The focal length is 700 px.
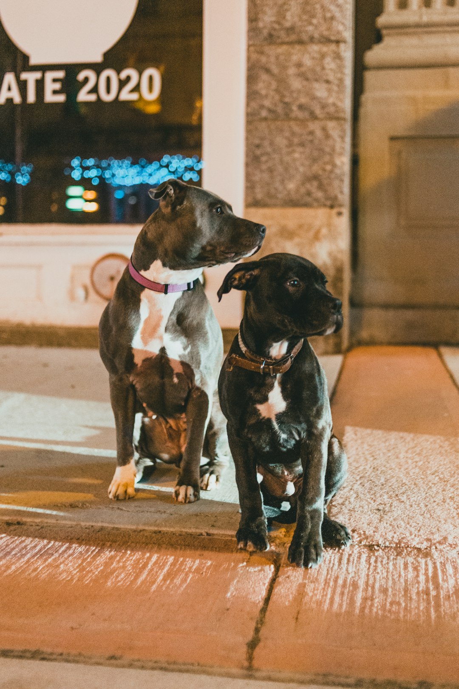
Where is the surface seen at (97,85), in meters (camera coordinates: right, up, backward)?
(-1.22, 2.39, -6.48)

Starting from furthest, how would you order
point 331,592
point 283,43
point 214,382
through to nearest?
point 283,43
point 214,382
point 331,592

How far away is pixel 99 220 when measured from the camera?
6.61m

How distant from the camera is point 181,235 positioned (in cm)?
297

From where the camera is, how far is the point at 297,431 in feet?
8.34

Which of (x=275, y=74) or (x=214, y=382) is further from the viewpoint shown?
(x=275, y=74)

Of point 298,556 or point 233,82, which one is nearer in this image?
point 298,556

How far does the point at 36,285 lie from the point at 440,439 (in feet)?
14.0

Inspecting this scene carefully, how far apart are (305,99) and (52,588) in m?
4.86

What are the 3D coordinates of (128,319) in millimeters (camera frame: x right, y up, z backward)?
(-443, 109, -3062)

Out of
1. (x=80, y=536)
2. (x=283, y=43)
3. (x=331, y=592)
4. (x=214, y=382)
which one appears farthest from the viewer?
(x=283, y=43)

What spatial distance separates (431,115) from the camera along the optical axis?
6.23 m

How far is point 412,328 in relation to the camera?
6457mm

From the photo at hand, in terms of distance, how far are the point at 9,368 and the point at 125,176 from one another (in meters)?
2.10

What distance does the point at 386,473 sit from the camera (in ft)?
10.8

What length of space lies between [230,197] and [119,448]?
3.58 m

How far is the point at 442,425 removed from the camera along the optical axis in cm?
404

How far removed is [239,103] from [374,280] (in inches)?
79.1

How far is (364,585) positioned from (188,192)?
5.66ft

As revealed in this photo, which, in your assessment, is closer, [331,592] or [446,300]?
[331,592]

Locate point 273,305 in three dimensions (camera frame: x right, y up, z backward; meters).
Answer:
(0.16, 0.14, -2.50)

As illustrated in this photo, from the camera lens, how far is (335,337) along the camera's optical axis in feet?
20.0

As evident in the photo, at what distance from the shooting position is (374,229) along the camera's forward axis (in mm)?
6523
